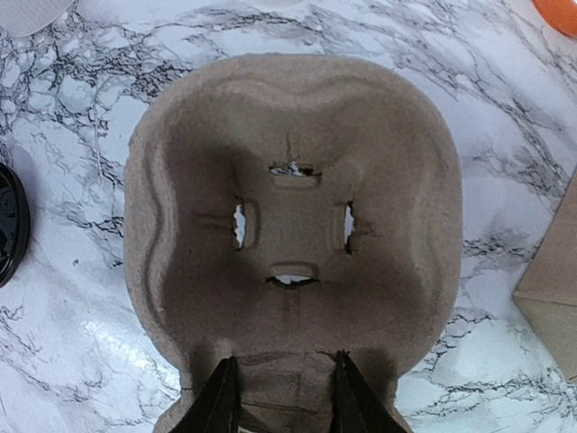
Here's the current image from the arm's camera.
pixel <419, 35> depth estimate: 0.179 meters.
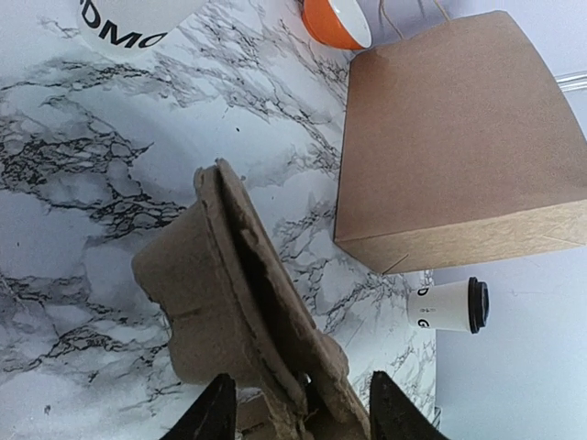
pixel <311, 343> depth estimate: 0.094 meters.
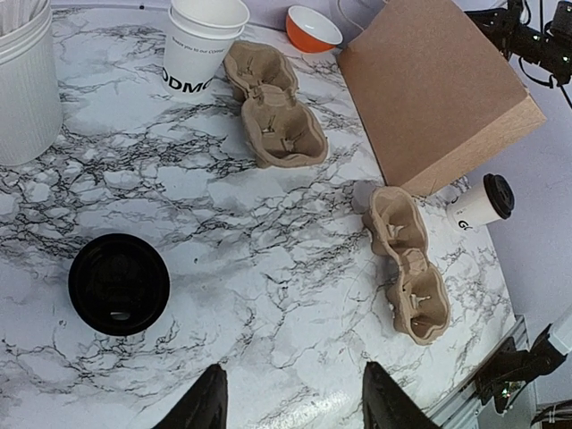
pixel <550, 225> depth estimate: 0.529 meters.
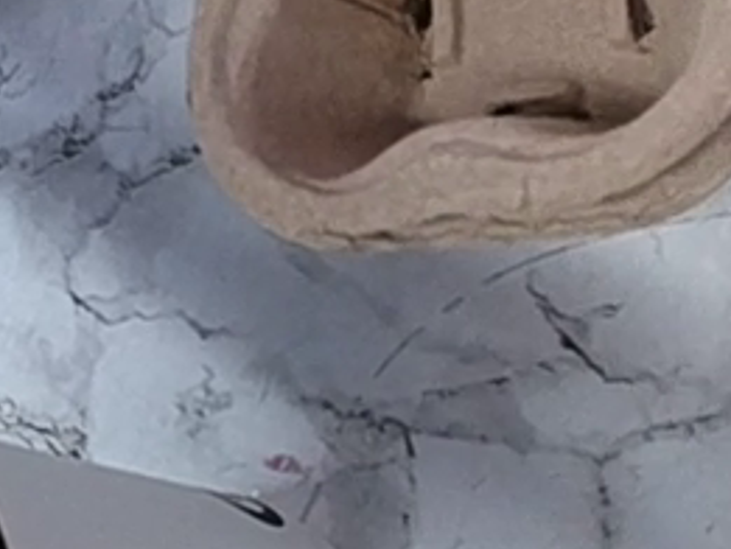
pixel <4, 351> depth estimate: 0.256 meters.
